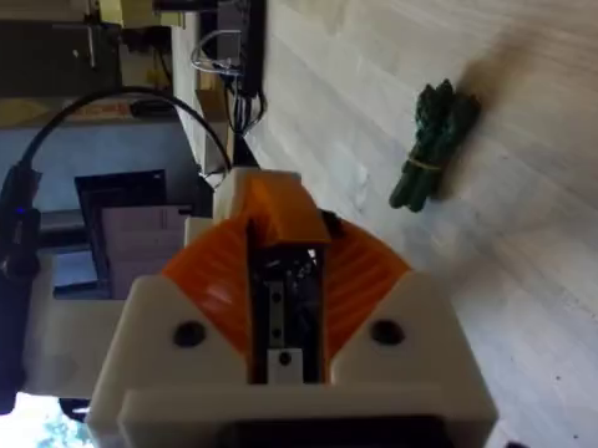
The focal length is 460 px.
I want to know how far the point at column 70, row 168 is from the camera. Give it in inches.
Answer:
The point at column 70, row 168 appears at a camera distance of 111.4 in.
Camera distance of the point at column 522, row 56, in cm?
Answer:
The distance from the camera to the point at column 522, row 56 is 25.7 cm.
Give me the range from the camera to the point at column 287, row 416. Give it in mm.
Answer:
The camera is separated from the point at column 287, row 416 by 107 mm.
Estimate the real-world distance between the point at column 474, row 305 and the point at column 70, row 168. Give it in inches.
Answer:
The direct distance between the point at column 474, row 305 and the point at column 70, row 168 works out to 117.9 in.
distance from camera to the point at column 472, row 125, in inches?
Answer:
The estimated depth of the point at column 472, row 125 from the camera is 11.7 in.
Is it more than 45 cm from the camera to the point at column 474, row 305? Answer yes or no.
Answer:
no
